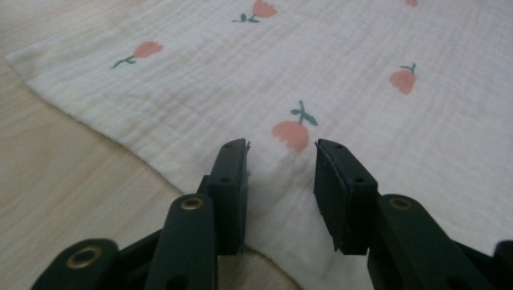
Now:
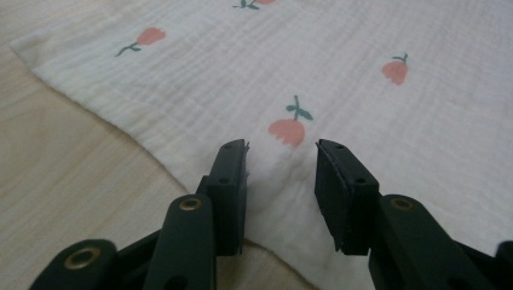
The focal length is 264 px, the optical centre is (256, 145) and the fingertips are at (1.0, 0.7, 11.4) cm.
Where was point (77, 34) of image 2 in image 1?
[73, 47]
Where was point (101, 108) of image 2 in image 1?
[93, 119]
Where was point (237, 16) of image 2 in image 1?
[237, 29]
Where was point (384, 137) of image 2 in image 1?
[389, 146]
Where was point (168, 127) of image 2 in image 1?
[162, 135]
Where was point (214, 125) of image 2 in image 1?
[211, 131]
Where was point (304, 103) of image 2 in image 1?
[309, 108]
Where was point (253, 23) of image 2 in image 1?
[253, 36]
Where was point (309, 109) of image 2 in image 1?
[314, 114]
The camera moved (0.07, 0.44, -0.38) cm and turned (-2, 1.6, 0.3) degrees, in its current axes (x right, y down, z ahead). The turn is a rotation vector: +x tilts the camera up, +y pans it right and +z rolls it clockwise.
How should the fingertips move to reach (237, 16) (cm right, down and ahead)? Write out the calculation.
Same point in image 1: (237, 29)
Lens distortion: small
Without the rotation = (237, 29) rotated by (2, -1.6, -0.3) degrees = (229, 18)
Parallax in x = 229 - 237 = -8 px, too small to triangulate
Depth by eye ~ 16.9 cm
Right of the camera = (x - centre x) * depth / focal length = (237 - 256) * 16.9 / 264 = -1.2 cm
Down from the camera = (y - centre y) * depth / focal length = (16 - 145) * 16.9 / 264 = -8.3 cm
From the fingertips = (right, down, depth) - fingertips = (-1.2, -8.3, 16.9) - (1.0, 0.7, 11.4) = (-2.2, -9.0, 5.5) cm
Would the fingertips close on that exact spot? no
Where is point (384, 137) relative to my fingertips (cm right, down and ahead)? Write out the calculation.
Same point in image 1: (389, 146)
Lens distortion: small
Without the rotation = (389, 146) rotated by (2, -1.6, -0.3) degrees = (380, 136)
Parallax in x = 380 - 384 = -4 px, too small to triangulate
Depth by eye ~ 13.8 cm
Right of the camera = (x - centre x) * depth / focal length = (384 - 256) * 13.8 / 264 = 6.7 cm
Down from the camera = (y - centre y) * depth / focal length = (137 - 145) * 13.8 / 264 = -0.4 cm
From the fingertips = (right, down, depth) - fingertips = (6.7, -0.4, 13.8) - (1.0, 0.7, 11.4) = (5.7, -1.1, 2.4) cm
Would the fingertips close on that exact spot? no
